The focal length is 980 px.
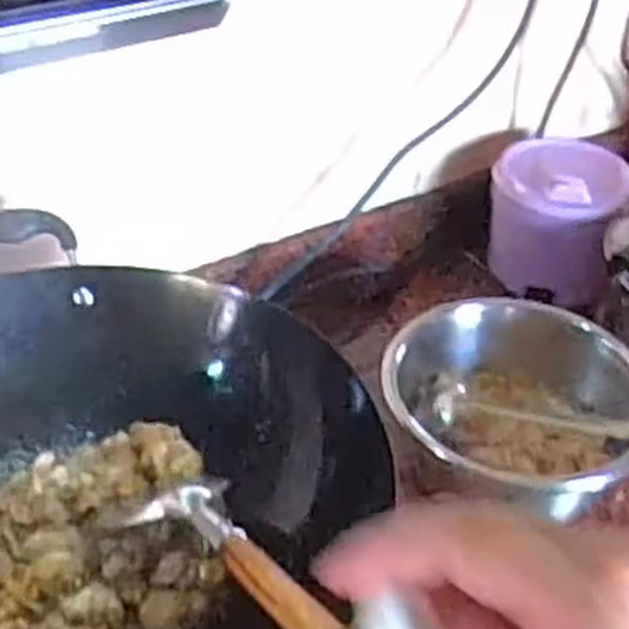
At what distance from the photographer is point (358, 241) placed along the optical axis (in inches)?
44.13

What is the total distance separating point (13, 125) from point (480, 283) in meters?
0.521

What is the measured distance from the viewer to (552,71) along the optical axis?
3.584 ft

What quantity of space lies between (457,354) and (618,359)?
0.466 ft

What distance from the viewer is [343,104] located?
104.3 cm

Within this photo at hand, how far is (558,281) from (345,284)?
0.927 feet

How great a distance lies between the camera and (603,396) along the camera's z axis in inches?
34.59

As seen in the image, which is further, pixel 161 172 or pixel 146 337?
pixel 161 172

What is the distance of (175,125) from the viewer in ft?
3.364

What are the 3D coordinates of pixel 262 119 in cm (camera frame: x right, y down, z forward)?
(-5.5, -20.6, 103.6)

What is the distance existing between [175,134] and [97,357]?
330 mm

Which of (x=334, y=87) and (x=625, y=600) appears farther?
(x=334, y=87)

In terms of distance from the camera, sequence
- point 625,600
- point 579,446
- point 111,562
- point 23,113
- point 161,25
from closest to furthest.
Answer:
1. point 625,600
2. point 111,562
3. point 161,25
4. point 579,446
5. point 23,113

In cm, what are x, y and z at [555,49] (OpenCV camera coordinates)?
(26.7, -29.3, 108.2)

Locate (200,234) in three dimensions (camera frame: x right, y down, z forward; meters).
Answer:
(-0.116, -0.082, 1.004)

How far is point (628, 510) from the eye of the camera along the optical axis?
2.937ft

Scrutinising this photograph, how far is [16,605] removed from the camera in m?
0.631

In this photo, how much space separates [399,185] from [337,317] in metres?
0.170

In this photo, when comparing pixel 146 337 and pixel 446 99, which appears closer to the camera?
pixel 146 337

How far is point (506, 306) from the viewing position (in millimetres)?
884

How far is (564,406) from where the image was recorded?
3.013 feet

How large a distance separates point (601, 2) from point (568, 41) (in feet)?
0.260

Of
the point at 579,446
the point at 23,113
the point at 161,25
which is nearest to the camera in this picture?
the point at 161,25
